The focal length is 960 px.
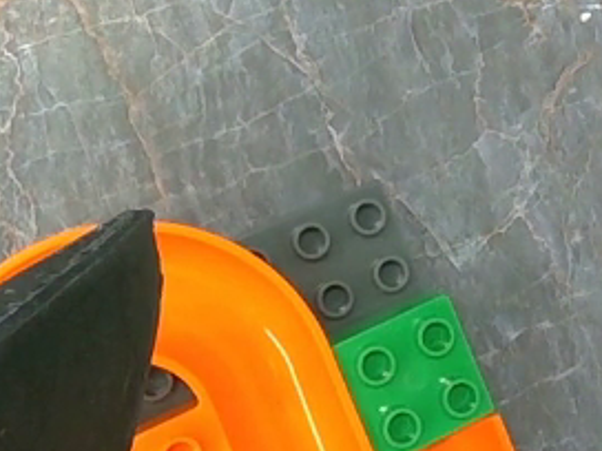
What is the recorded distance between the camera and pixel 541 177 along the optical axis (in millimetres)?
271

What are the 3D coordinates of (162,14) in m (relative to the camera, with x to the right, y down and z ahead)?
(-0.036, -0.056, 0.255)

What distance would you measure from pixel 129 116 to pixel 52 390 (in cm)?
14.8

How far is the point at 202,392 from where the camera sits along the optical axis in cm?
22.5

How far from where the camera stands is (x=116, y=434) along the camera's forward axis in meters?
0.135

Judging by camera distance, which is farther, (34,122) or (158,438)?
(34,122)

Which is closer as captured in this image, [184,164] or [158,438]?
[158,438]

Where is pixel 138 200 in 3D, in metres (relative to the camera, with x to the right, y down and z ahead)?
(-0.041, -0.007, 0.253)

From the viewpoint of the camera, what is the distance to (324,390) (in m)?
0.230

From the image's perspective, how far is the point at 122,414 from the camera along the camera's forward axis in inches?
5.43

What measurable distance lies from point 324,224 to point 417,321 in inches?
1.43

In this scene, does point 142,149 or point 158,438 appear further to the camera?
point 142,149

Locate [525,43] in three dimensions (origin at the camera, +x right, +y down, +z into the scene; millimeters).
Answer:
(66, -53, 271)

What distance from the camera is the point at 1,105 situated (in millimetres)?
248

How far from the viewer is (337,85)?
0.262m

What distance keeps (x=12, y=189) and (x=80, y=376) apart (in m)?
0.137

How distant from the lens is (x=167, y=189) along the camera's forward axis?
25.4 centimetres

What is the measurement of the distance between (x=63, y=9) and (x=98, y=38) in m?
0.011

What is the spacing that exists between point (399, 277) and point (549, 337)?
51 mm

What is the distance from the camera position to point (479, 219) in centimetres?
26.7
